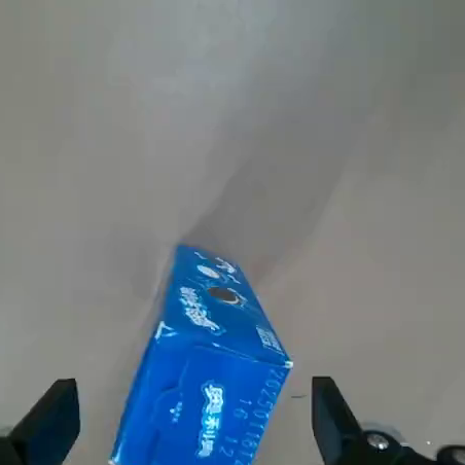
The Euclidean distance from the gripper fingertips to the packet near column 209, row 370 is 0.014 m.
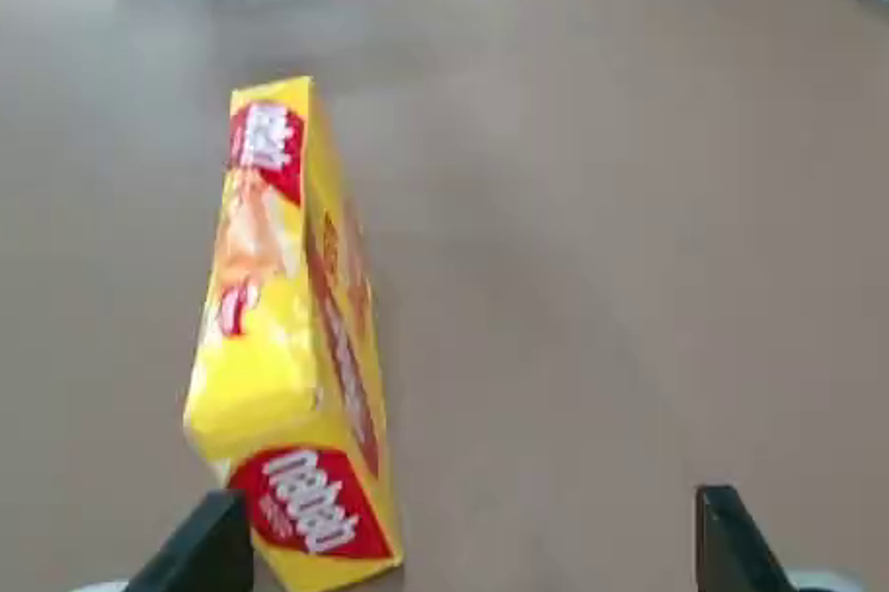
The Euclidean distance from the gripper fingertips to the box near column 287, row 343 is 0.078 m.
